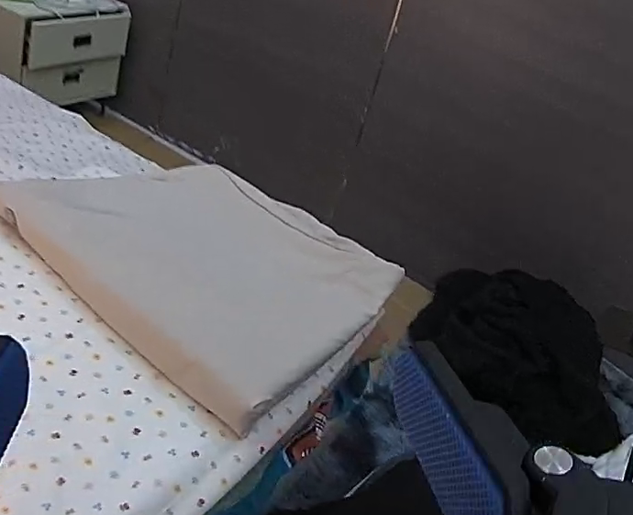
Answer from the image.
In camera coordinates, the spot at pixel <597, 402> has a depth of 99 centimetres.
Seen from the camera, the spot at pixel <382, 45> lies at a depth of 132 centimetres.
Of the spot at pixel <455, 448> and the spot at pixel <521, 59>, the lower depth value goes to the spot at pixel <455, 448>.
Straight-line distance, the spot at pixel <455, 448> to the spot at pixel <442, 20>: 130 centimetres.
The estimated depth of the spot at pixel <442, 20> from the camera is 123 centimetres.
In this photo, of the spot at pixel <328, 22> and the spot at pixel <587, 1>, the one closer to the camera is the spot at pixel <587, 1>.
